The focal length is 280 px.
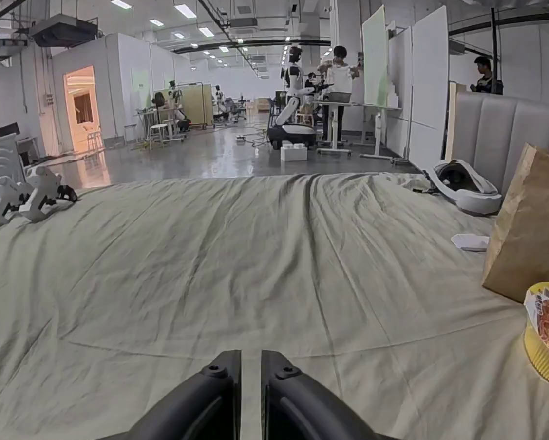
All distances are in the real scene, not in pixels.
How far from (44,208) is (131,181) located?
8.628 feet

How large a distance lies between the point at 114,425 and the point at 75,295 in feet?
0.862

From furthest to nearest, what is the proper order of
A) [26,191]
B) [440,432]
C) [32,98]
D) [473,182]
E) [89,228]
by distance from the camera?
[32,98], [26,191], [473,182], [89,228], [440,432]

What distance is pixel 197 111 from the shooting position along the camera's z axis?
6.277 meters

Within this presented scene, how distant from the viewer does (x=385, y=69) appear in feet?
10.600

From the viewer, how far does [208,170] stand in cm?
338.5

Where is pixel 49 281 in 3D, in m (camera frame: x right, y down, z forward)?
(-0.425, 0.109, 0.400)

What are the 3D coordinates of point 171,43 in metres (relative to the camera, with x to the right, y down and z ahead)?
(-2.567, -4.696, 6.026)

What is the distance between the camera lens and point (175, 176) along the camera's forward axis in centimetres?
322.1

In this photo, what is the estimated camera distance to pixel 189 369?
27.0 centimetres

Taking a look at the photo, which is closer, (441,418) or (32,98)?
(441,418)

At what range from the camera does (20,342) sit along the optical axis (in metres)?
0.258

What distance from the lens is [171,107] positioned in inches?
229.86

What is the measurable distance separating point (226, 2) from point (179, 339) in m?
8.066

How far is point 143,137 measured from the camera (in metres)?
5.948

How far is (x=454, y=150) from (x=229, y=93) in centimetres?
634.8

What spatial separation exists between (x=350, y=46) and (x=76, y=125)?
22.164 feet

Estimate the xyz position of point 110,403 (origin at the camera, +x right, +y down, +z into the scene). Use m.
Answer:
(-0.172, 0.193, 0.215)

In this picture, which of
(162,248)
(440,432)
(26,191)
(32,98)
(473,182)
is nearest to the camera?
(440,432)

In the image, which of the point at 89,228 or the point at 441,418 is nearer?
the point at 441,418

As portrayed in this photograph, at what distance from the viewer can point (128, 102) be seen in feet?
19.091

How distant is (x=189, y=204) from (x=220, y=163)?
9.967 feet
